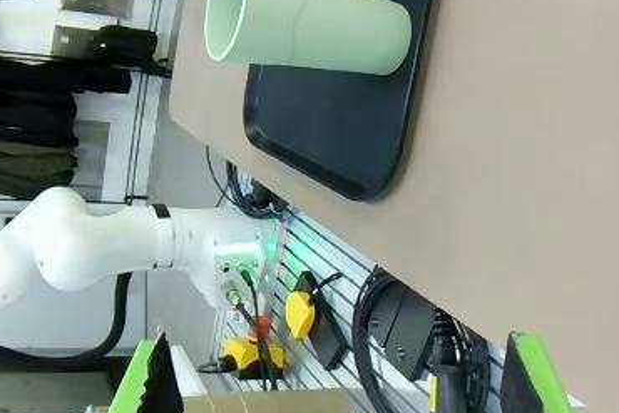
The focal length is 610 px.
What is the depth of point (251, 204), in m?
1.030
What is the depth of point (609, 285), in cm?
33.2
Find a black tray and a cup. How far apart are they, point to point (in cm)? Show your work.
Black tray: pixel (333, 126), depth ≈ 61.1 cm
Cup: pixel (275, 14), depth ≈ 43.2 cm
Difference in the image plane ≈ 8.1 cm
Depth difference = 61.1 - 43.2 = 17.9 cm
Total distance = √(difference in the image plane² + depth difference²) = √(8.1² + 17.9²) = 19.6 cm
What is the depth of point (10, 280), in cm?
87.0
